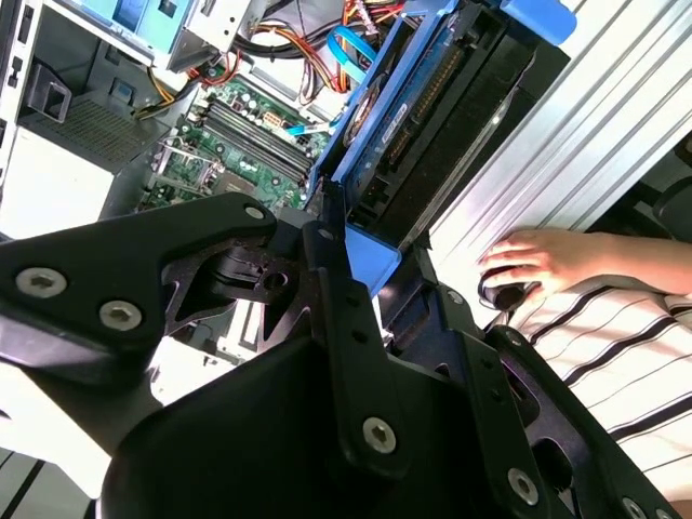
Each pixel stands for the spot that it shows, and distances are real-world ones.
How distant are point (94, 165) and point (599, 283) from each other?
1.964ft

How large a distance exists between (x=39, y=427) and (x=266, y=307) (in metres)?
0.061

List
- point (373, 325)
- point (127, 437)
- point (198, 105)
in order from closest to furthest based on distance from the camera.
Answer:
point (127, 437) < point (373, 325) < point (198, 105)

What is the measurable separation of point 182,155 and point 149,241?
1.511 ft

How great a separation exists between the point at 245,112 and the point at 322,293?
42.6 centimetres

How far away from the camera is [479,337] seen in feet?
0.383

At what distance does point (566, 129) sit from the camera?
0.508 metres

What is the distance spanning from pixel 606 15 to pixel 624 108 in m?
0.108

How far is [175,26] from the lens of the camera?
0.299 m

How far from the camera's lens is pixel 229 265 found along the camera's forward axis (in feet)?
0.342

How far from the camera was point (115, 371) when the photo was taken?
0.062 meters

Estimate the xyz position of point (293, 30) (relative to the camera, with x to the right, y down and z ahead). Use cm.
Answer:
(-5.1, -22.6, 42.5)

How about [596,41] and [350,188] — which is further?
[596,41]

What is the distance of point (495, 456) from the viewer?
73 mm

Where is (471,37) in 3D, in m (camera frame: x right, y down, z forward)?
(0.037, -0.063, 0.122)

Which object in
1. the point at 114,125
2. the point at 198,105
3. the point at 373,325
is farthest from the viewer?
the point at 198,105

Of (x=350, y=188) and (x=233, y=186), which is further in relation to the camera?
(x=233, y=186)

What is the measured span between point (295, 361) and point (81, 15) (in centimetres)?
34.1

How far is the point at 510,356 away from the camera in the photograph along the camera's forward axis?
0.114 m

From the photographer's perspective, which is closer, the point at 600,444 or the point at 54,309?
the point at 54,309

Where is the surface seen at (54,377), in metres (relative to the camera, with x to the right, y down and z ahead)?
(-0.042, 0.018, 0.062)

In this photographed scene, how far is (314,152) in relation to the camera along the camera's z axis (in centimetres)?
50.1

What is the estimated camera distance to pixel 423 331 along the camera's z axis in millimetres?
121
